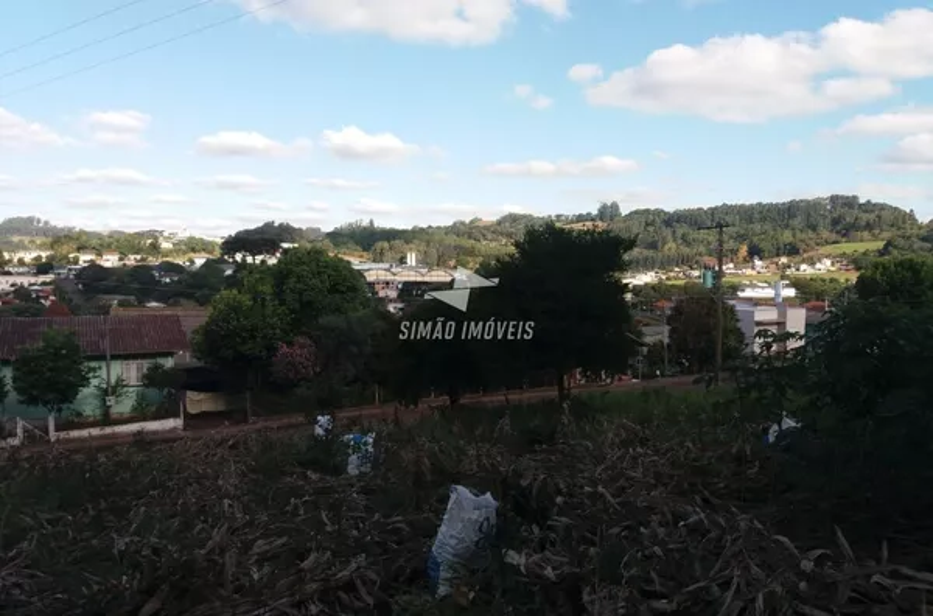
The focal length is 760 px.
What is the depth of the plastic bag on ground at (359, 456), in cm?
618.4
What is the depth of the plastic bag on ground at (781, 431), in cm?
470.3
